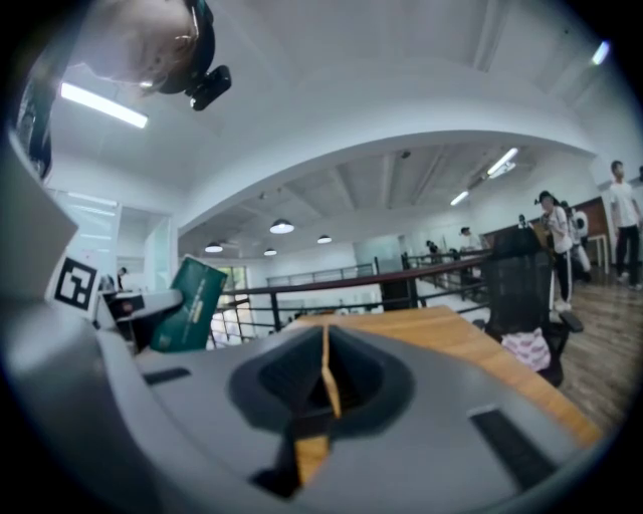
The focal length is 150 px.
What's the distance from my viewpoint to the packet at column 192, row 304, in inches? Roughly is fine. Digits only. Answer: 8
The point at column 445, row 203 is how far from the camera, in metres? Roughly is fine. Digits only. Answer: 5.19
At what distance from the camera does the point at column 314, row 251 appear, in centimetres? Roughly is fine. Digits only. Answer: 686
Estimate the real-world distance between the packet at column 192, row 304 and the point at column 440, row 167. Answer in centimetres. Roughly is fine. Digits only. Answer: 520
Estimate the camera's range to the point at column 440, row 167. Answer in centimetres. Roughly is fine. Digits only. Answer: 324
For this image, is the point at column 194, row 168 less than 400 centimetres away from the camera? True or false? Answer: True
